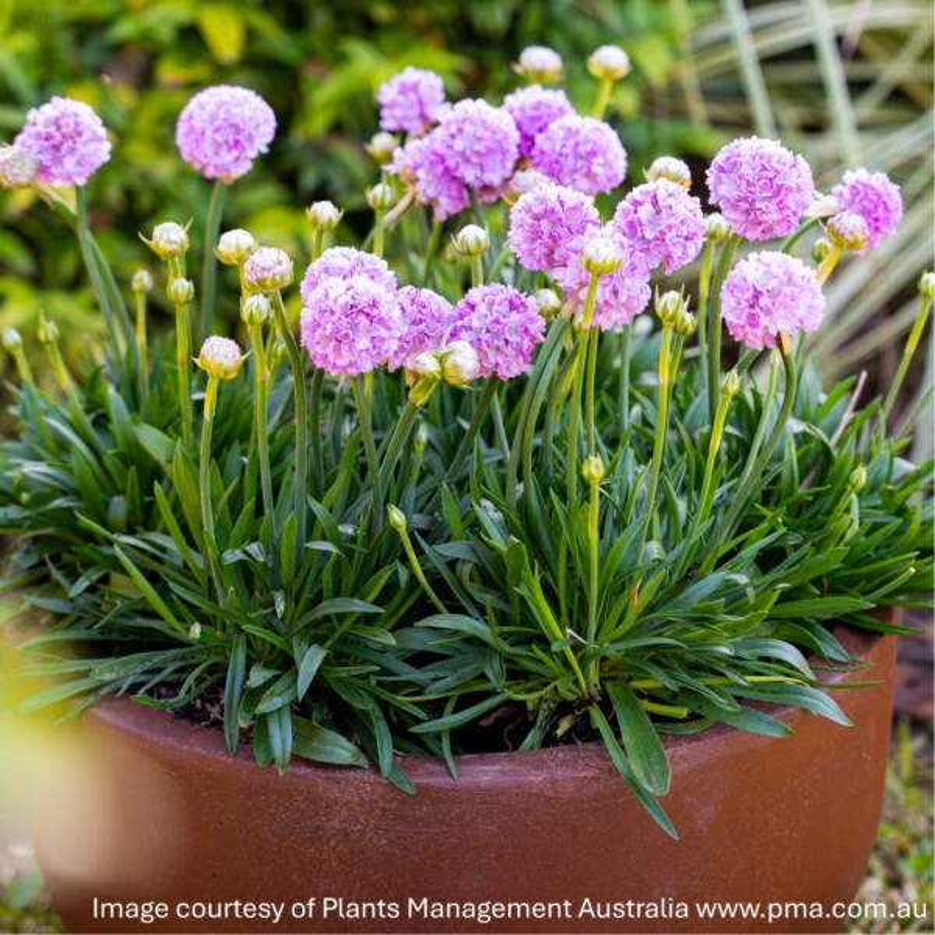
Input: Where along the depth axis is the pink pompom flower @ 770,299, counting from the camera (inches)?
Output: 30.4 inches.
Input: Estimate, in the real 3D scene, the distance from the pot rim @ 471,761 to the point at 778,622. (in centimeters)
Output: 15.2 centimeters.
